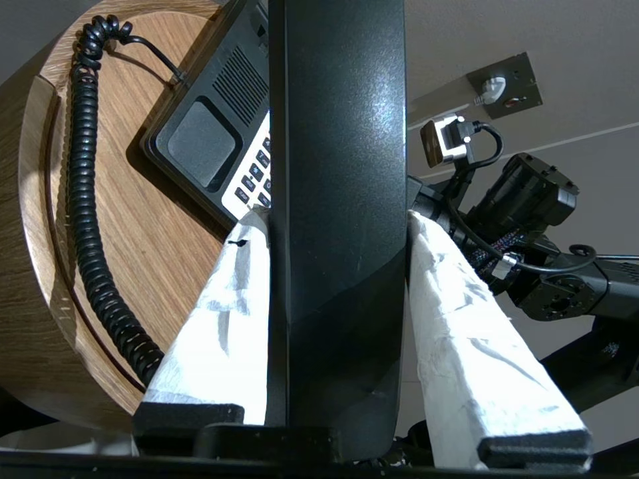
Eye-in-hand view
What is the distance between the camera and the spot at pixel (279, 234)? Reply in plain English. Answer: Depth: 9.7 cm.
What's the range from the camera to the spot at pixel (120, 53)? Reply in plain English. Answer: Around 31.0 cm.
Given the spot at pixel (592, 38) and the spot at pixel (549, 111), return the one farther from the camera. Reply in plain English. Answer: It's the spot at pixel (549, 111).
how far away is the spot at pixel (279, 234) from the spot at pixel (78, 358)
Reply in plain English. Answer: I'd say 21.6 cm.
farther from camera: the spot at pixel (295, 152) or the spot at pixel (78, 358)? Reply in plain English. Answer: The spot at pixel (78, 358), I'd say.
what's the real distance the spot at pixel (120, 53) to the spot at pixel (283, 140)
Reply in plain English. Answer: Around 28.0 cm, point to point.
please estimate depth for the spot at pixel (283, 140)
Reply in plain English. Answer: Close to 9.6 cm.
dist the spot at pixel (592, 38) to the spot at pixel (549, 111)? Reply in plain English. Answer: I'd say 19.8 cm.
